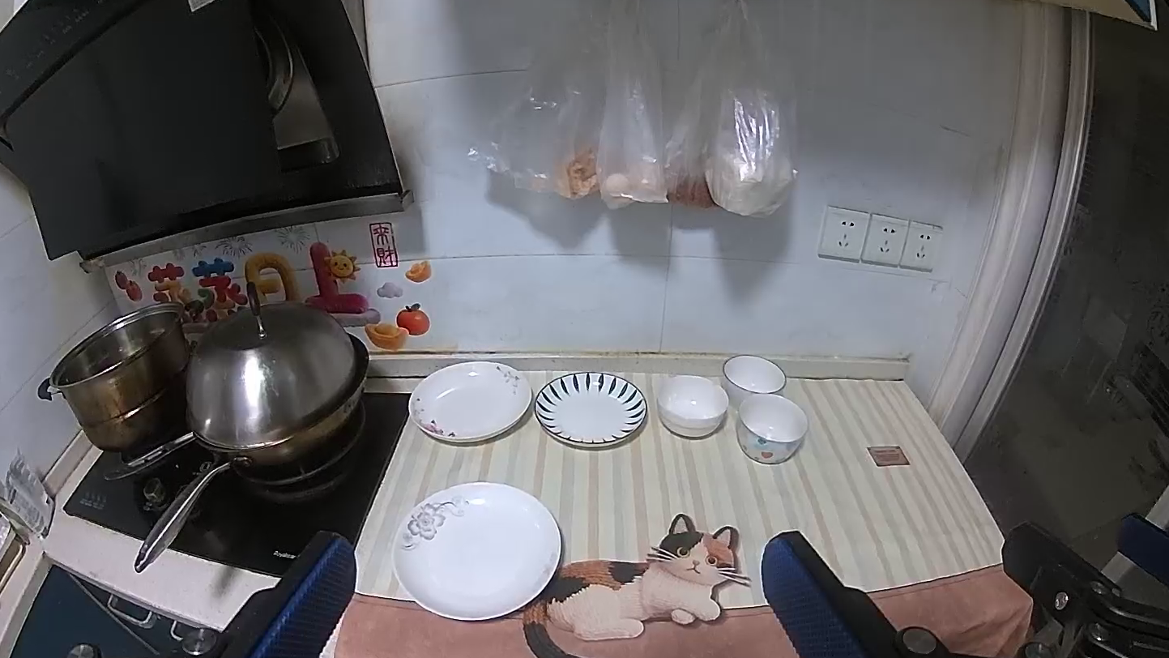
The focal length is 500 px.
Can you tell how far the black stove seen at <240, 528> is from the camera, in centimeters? 63.1 centimeters, roughly.
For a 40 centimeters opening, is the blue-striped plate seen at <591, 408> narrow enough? Yep
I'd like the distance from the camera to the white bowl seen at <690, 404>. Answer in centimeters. 82.7 centimeters.
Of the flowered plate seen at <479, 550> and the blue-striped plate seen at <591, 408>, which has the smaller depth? The flowered plate, it seems.
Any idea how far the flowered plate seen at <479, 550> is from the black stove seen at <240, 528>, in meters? ~0.389 meters
